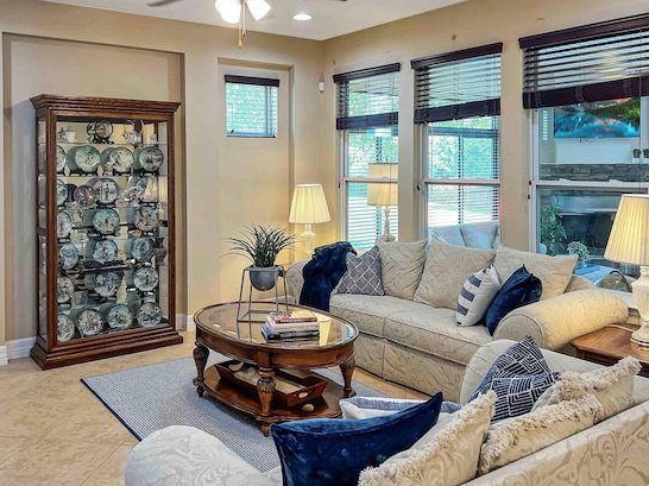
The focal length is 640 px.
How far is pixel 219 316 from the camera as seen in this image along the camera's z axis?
4.06 metres

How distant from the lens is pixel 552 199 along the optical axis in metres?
4.51

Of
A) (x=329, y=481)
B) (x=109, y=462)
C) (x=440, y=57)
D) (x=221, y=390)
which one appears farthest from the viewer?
(x=440, y=57)

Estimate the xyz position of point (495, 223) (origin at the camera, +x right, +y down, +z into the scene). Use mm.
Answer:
(1306, -146, 4944)

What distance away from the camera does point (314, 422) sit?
164 cm

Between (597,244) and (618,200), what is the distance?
32 cm

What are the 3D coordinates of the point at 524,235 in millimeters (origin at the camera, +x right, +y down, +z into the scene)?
(1440, -52, 4647)

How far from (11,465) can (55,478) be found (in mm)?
302

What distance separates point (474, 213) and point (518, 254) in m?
0.99

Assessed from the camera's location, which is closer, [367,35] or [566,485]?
[566,485]

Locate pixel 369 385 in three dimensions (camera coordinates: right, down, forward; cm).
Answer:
(30, 97, 437)

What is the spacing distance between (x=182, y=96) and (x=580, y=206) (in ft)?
11.2

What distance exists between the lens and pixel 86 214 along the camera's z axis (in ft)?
16.4

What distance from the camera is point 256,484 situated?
5.20 ft

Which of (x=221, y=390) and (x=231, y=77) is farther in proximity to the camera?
(x=231, y=77)

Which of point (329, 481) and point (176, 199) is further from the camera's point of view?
point (176, 199)

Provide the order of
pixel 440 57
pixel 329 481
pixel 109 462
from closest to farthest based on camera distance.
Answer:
pixel 329 481 < pixel 109 462 < pixel 440 57

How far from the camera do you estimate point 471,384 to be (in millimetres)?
2591

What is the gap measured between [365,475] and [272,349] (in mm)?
2049

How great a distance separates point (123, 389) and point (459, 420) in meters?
3.22

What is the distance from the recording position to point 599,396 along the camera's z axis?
1916 mm

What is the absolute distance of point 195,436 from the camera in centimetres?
189

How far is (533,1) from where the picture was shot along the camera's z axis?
14.7 ft
